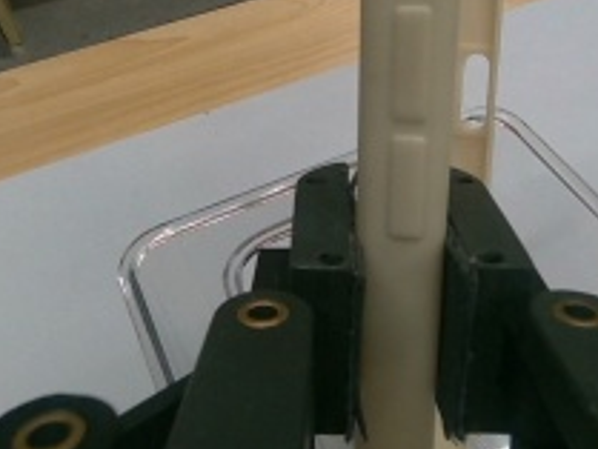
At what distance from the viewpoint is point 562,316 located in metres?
0.071

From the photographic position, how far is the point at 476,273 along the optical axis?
7.7 cm

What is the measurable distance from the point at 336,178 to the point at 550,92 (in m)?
0.186

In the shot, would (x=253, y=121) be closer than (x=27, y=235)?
No

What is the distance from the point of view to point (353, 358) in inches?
3.25

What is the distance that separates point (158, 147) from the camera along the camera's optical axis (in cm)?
24.8

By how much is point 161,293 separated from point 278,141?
7.7cm

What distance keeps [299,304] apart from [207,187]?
165 mm

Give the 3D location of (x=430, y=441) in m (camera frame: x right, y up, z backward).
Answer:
(0.019, -0.031, -0.092)

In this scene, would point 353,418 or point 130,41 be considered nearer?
point 353,418

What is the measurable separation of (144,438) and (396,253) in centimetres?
3.8

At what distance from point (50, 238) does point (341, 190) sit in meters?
0.154

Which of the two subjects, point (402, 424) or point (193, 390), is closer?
point (193, 390)

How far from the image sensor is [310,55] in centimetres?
31.0

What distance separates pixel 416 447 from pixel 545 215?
0.499 ft

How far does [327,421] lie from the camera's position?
0.274ft

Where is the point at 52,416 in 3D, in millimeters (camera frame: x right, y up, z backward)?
(-24, -19, -63)

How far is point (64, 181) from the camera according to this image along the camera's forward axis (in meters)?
0.239

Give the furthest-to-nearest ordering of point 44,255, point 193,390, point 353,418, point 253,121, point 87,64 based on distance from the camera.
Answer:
point 87,64 → point 253,121 → point 44,255 → point 353,418 → point 193,390

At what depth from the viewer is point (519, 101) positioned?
25.7cm

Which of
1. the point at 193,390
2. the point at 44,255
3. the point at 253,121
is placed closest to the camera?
the point at 193,390

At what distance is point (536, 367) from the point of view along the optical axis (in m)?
0.069

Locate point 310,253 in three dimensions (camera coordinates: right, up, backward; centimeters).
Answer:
(0.2, -0.4, -8.1)
